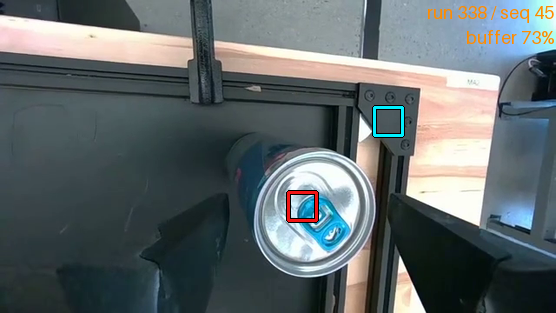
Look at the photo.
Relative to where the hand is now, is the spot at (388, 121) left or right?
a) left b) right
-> b)
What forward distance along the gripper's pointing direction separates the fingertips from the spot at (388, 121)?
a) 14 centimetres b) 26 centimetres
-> a)
